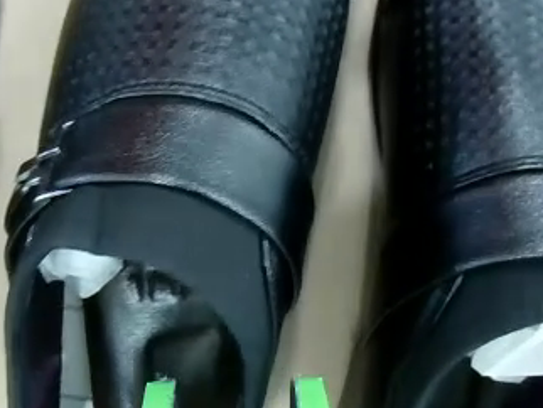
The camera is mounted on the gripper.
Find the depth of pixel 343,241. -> 0.226 m.
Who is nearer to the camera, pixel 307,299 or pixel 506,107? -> Pixel 506,107.
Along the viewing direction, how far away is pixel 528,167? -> 0.144 m.
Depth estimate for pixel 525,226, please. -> 0.135 m.
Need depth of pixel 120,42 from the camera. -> 0.150 m.
